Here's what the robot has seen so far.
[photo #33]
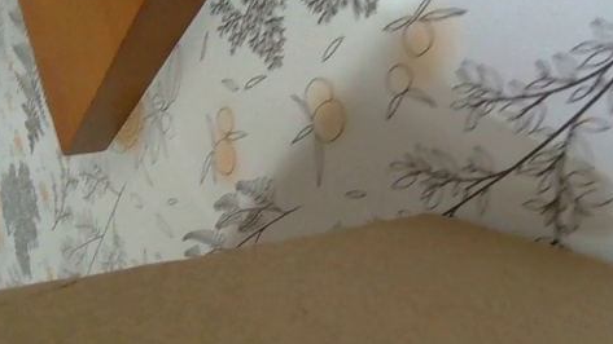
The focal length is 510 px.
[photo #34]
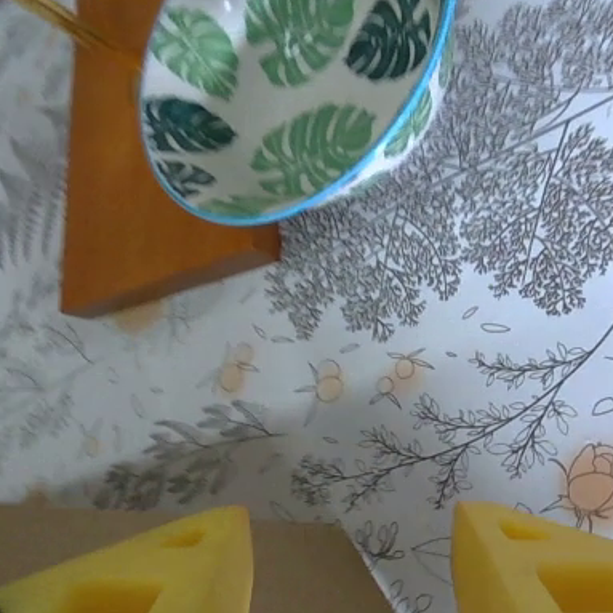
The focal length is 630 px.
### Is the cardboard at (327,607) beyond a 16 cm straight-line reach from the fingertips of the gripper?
No.

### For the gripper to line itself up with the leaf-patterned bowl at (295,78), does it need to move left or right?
left

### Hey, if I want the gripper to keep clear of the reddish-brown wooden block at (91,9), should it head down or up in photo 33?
down

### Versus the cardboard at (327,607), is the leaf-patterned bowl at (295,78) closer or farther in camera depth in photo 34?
farther

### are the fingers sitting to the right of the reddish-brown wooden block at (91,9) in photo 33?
Yes.

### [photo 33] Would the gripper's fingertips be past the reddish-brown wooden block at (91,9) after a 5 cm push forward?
No.

